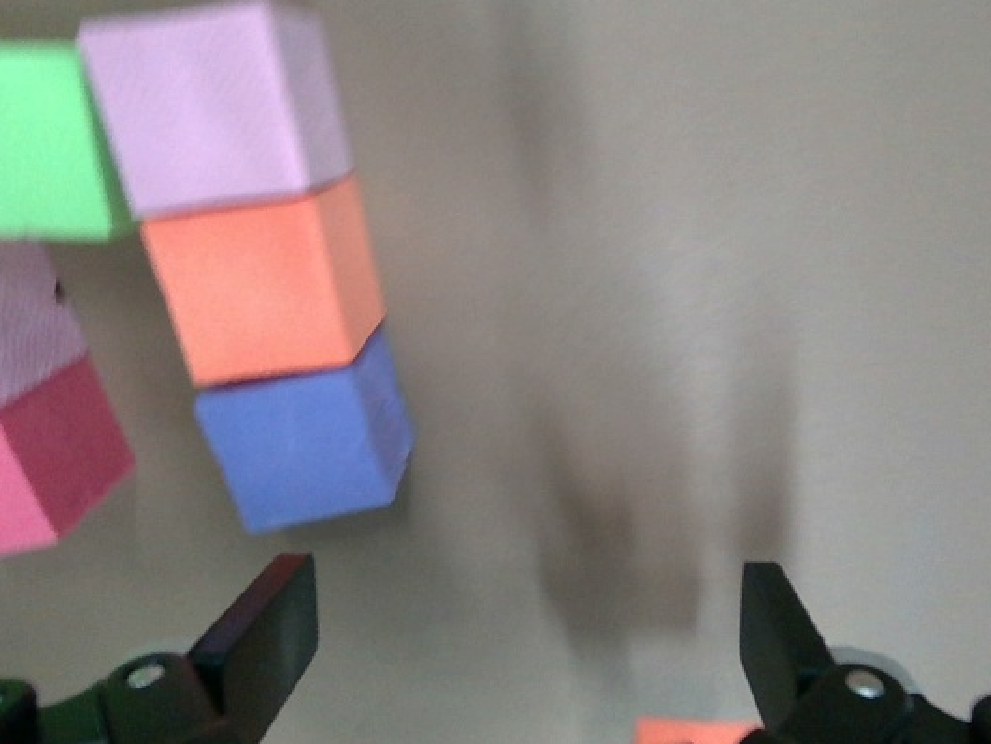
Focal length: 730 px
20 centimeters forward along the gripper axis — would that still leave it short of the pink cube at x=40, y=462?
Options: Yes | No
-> No
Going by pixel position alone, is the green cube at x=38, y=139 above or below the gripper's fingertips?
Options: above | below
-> above
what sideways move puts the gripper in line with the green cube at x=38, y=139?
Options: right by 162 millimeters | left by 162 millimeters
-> left by 162 millimeters
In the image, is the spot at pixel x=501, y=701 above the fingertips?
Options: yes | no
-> no
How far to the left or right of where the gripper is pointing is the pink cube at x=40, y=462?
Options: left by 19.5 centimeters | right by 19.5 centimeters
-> left by 19.5 centimeters
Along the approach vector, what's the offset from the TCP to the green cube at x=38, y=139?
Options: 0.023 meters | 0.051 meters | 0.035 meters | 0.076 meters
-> 0.076 meters
